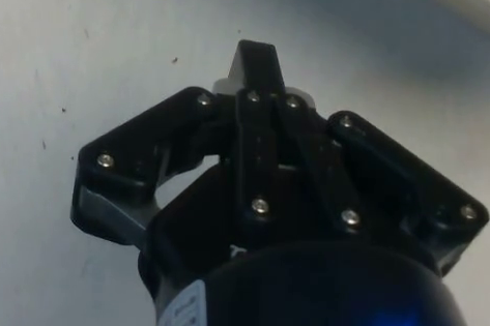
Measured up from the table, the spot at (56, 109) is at 0.0 cm.
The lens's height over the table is 37.0 cm.
